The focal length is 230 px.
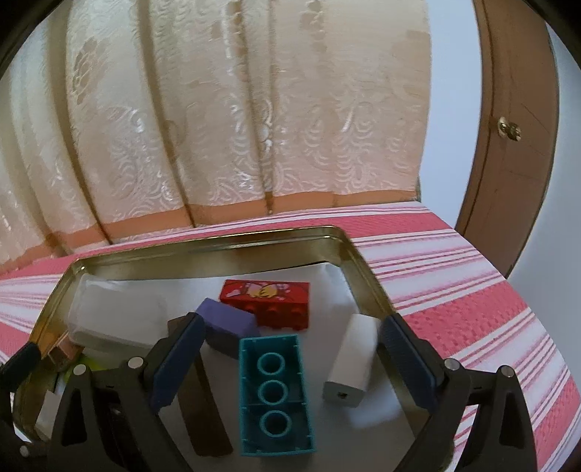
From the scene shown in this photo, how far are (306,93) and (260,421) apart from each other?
28.7 cm

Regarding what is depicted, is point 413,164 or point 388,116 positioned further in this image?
point 413,164

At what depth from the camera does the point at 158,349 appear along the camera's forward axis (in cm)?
7.1

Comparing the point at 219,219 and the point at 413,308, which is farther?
the point at 219,219

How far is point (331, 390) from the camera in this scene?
9.9 cm

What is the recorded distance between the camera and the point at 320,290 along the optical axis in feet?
0.64

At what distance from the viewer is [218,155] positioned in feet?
0.86

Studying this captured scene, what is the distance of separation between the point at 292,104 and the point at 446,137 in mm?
368

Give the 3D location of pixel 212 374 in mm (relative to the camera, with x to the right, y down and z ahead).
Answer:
(-55, 94, 129)

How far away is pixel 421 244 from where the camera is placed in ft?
0.86

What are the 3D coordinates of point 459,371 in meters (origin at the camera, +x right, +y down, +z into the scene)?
(0.061, 0.047, 0.054)

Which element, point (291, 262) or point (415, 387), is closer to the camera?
point (415, 387)

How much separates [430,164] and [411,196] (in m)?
0.12

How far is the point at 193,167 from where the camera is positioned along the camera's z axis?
0.880ft

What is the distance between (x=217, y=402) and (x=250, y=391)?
0.153ft

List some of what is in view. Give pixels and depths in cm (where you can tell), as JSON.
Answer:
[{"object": "gold tin tray", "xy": [216, 247], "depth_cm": 19.8}, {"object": "purple block", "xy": [227, 323], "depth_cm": 12.4}, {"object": "dark brown strip", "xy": [205, 403], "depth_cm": 10.3}, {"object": "white adapter", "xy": [351, 366], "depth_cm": 9.9}, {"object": "red printed brick", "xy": [270, 301], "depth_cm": 14.7}, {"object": "knob", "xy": [508, 129]}]

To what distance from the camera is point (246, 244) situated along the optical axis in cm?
20.0

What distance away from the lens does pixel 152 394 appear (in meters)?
0.05
